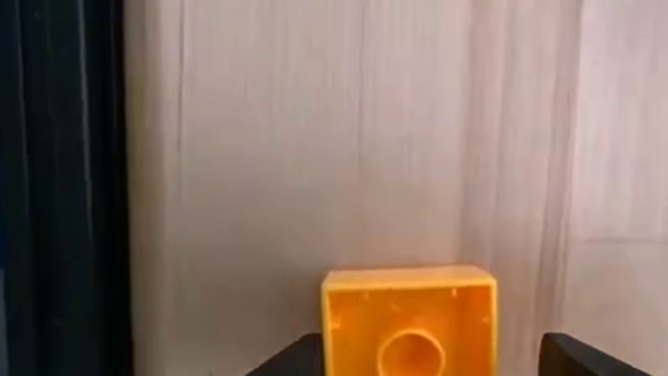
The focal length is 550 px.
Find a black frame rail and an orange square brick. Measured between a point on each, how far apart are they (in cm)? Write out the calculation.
Black frame rail: pixel (57, 218), depth ≈ 11.7 cm
Orange square brick: pixel (413, 356), depth ≈ 10.2 cm
Difference in the image plane ≈ 8.1 cm
Depth difference = 11.7 - 10.2 = 1.5 cm
Distance = sqrt(difference in the image plane^2 + depth difference^2) = sqrt(8.1^2 + 1.5^2) = 8.2 cm
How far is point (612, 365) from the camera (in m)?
0.088
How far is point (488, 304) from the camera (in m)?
0.101
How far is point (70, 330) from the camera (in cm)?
12.1
